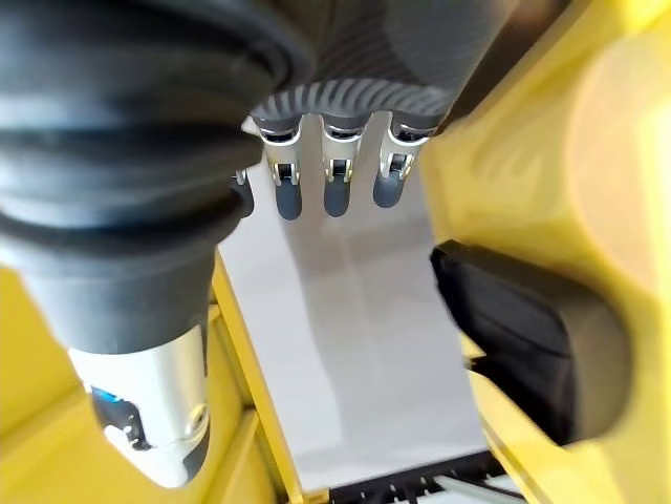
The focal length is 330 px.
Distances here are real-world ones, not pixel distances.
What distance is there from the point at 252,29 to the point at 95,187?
34 millimetres

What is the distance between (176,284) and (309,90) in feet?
0.197

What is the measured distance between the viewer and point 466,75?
0.091m

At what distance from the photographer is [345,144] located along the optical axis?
6.19 inches

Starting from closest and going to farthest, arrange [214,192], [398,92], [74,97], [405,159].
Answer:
[74,97]
[214,192]
[398,92]
[405,159]

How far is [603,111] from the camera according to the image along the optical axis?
0.535 feet

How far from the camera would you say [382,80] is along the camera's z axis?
86 mm

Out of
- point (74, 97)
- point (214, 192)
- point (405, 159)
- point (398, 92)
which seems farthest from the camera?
point (405, 159)

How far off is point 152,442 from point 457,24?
4.87 inches

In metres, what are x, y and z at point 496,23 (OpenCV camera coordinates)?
(0.040, -0.055, 0.074)

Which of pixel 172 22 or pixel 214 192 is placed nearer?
pixel 172 22

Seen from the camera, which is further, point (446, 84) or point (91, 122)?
point (446, 84)

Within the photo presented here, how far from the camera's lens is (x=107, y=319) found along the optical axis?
6.4cm

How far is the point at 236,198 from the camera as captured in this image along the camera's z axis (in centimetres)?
7.2

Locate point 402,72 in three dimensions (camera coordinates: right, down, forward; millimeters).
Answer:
(21, -50, 85)

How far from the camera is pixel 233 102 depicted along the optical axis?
0.059m

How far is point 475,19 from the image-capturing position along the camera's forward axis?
0.071 meters

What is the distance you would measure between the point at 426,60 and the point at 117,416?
0.113 m

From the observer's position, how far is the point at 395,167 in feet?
0.561

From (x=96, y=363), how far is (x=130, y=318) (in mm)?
16

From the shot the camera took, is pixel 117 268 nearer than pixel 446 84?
Yes

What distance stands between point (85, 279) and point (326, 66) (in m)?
0.068

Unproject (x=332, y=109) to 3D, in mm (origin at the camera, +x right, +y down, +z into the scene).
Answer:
(4, -46, 96)
